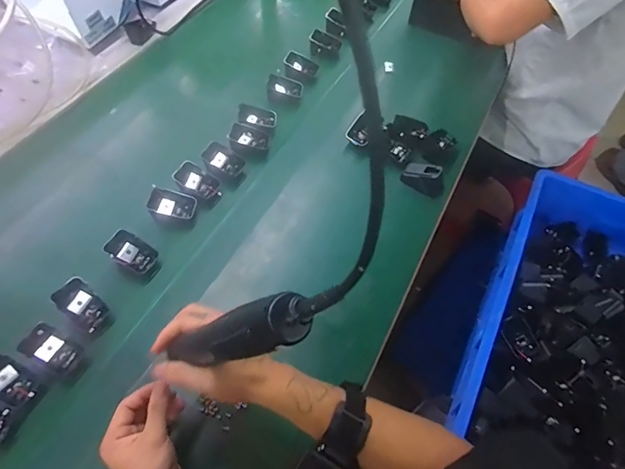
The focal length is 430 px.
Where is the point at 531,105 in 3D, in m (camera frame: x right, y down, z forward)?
(0.467, -0.276, 0.914)

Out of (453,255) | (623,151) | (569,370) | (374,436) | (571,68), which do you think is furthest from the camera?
(623,151)

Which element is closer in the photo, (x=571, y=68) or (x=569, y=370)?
(x=569, y=370)

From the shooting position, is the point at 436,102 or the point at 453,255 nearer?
the point at 436,102

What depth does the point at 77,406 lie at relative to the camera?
21.01 inches

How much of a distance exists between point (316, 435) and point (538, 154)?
2.770 feet

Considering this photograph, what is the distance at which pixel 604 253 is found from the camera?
0.973 meters

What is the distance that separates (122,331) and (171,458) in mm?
209

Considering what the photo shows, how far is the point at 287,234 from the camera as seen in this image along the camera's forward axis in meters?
0.680

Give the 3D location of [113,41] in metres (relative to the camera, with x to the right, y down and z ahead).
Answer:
(-0.423, -0.410, 0.914)

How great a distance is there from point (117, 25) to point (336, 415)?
2.928 feet

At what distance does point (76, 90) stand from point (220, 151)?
1.019ft

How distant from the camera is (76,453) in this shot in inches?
20.03

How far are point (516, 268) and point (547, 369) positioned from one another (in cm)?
18.5

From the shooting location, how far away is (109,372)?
0.557m

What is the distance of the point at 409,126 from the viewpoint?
0.787 metres

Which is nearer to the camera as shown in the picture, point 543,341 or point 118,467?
point 118,467

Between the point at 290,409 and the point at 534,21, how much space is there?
71.4cm

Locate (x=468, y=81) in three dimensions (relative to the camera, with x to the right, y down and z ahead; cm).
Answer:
(33.5, -33.1, 92.2)

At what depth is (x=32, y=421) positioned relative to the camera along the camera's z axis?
51.8cm

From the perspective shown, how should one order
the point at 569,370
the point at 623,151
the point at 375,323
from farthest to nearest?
the point at 623,151
the point at 569,370
the point at 375,323

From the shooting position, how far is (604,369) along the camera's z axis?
28.29 inches

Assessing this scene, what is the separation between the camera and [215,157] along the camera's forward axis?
0.725 metres
